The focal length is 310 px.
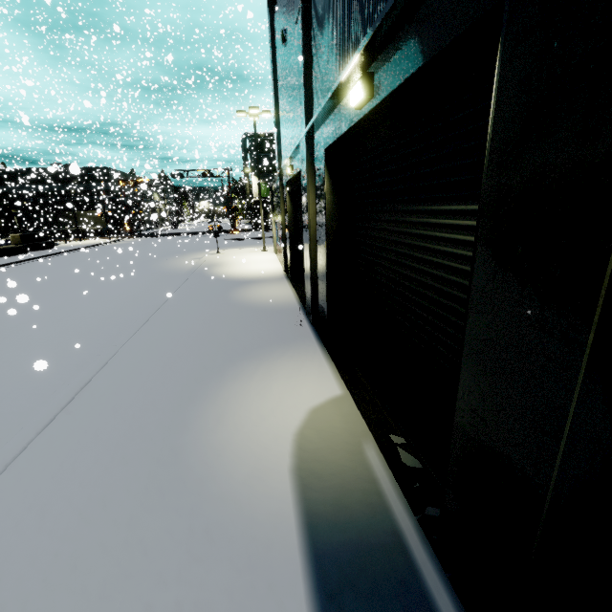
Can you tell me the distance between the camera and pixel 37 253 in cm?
2950

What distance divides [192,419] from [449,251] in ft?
14.7

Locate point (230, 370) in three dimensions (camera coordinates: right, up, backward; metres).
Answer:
(-1.58, -1.35, -6.42)

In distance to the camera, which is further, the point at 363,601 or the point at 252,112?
the point at 252,112

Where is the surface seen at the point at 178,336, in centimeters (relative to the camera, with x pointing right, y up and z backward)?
(-349, -82, -837)

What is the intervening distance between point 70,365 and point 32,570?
18.6ft

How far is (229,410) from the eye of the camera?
16.9 feet

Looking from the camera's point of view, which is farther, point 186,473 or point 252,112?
point 252,112

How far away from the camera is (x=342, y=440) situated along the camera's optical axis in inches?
172

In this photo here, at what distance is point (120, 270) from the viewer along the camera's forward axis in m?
20.5

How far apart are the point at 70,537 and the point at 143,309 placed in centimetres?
967

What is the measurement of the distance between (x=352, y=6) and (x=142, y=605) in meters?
7.21

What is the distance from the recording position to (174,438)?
4.55m

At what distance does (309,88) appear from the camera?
7004mm

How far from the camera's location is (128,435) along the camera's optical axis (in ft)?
15.2

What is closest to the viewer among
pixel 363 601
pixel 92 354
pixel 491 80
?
pixel 491 80

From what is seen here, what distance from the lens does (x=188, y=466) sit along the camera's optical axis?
4.04 metres

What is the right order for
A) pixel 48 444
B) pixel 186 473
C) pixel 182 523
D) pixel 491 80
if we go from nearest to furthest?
pixel 491 80 → pixel 182 523 → pixel 186 473 → pixel 48 444

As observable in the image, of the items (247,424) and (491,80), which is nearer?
(491,80)

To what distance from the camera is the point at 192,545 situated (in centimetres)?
307

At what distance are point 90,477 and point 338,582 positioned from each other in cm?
329

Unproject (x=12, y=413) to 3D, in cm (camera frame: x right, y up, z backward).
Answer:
(-549, -201, -573)

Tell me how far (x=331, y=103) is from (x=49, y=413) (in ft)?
23.2
